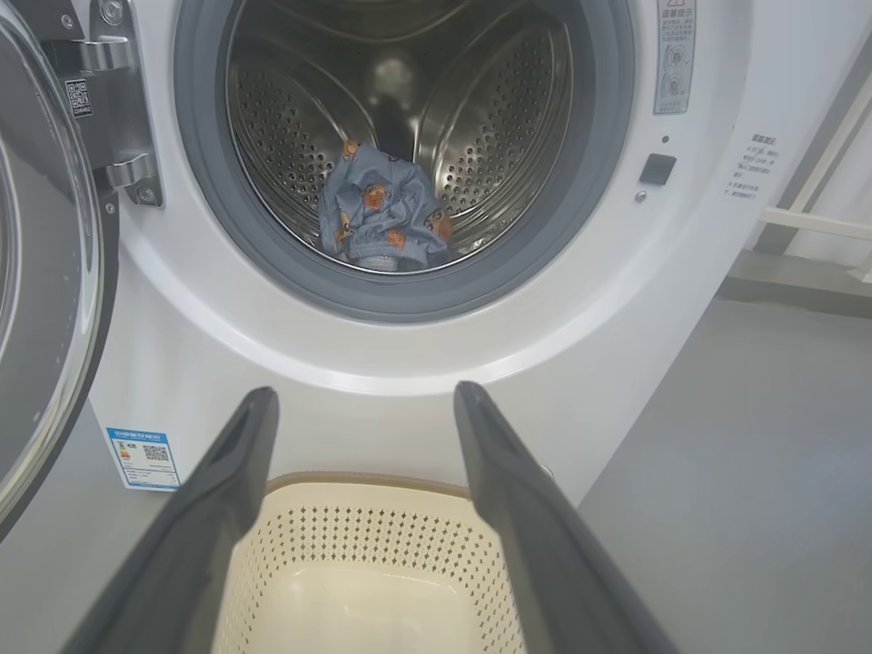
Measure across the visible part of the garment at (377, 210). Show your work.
True size ≈ 15.0 cm
Endpoints: (321, 191), (448, 235)
Size in the image = sqrt((448 - 321)^2 + (235 - 191)^2) = 134 px
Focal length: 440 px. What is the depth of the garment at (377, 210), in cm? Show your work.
Distance from the camera = focal length * true size / size in the image = 440 * 15.0 / 134 = 49.3 cm
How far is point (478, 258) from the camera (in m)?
0.420
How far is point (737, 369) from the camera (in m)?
0.914
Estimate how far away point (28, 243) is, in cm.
21.9
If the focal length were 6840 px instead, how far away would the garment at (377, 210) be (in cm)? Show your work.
Distance from the camera = focal length * true size / size in the image = 6840 * 15.0 / 134 = 765.7 cm
